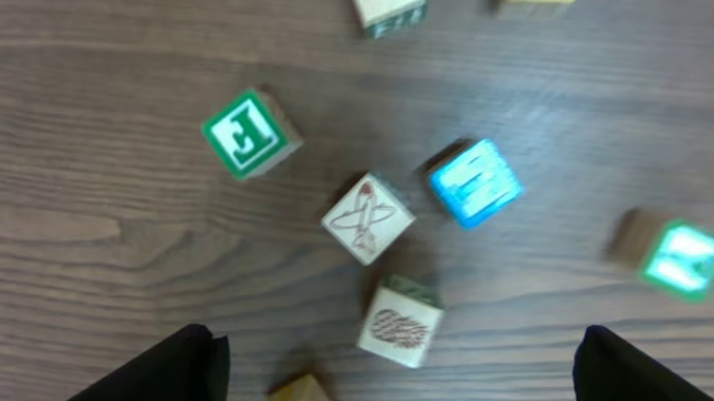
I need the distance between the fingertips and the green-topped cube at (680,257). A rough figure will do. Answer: 7 in
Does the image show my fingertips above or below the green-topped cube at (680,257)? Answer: below
